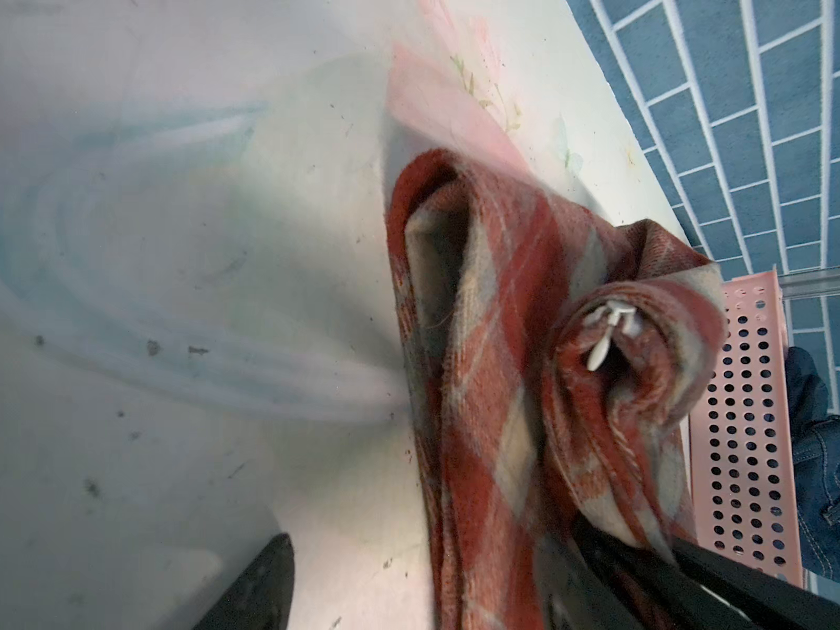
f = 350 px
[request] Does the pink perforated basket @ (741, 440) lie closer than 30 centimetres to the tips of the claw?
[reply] no
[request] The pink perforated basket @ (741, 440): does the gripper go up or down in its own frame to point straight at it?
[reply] down
